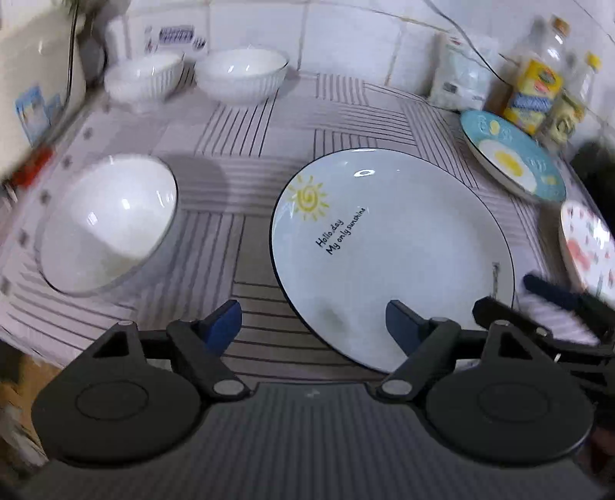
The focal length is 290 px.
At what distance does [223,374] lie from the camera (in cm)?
6.6

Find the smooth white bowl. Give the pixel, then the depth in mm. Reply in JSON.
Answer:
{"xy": [112, 223], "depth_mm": 202}

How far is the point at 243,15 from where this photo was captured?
0.329m

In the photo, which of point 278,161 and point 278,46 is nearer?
point 278,161

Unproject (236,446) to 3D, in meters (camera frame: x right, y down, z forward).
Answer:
(-0.014, 0.039, 0.042)

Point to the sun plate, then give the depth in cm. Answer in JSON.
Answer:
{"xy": [404, 269], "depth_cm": 23.0}

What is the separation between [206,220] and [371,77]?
0.372 meters

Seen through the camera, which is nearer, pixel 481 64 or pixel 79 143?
pixel 79 143

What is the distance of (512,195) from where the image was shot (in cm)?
31.4

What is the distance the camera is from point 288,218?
0.717ft

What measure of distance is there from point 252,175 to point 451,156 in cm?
25.3

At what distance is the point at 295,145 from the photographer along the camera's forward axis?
303 mm

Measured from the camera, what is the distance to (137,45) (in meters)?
0.341

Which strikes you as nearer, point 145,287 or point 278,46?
point 145,287

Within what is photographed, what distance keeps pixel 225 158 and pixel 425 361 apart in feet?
0.878

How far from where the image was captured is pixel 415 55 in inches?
14.98

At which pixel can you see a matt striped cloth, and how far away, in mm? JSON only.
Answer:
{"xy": [246, 142], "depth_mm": 298}

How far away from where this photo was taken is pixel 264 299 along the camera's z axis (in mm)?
203

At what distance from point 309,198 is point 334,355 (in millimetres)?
126

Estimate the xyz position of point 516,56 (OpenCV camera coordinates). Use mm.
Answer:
(370, -329, 338)
